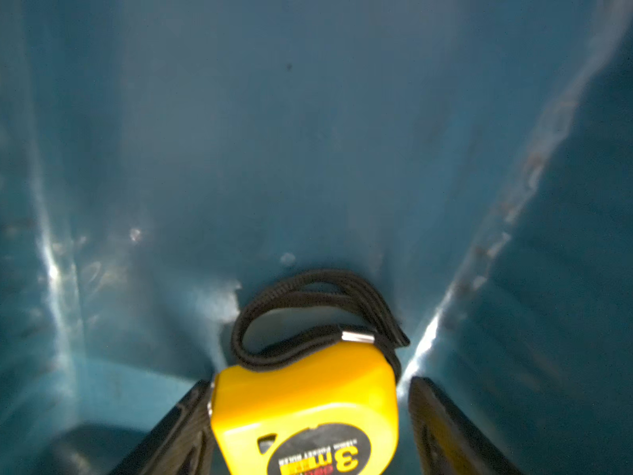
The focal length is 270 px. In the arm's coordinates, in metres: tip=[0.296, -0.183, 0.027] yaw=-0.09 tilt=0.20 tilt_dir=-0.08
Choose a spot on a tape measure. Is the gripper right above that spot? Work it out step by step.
Tape measure: at (303, 407)
Where the gripper would land: (303, 388)
Error right in the picture ≈ -0.003 m
Error up in the picture ≈ 0.013 m (as if seen from straight overhead; perspective puts the point's pixel below the landing spot)
Picture right, in the arm's axes = (cos(yaw), sin(yaw)) = (cos(-0.09), sin(-0.09)) = (0.996, -0.090)
Picture up, in the arm's axes = (-sin(yaw), cos(yaw)) = (0.090, 0.996)
Move = error right · picture right + error up · picture up = -0.003 · (0.996, -0.090) + 0.013 · (0.090, 0.996) = (-0.002, 0.013) m
Target = tip + move = (0.296, -0.183) + (-0.002, 0.013) = (0.294, -0.170) m
Length of the move = √((-0.002)² + 0.013²) = 0.013 m
Lined up (within 0.02 m)? 0.013 < 0.02, so yes
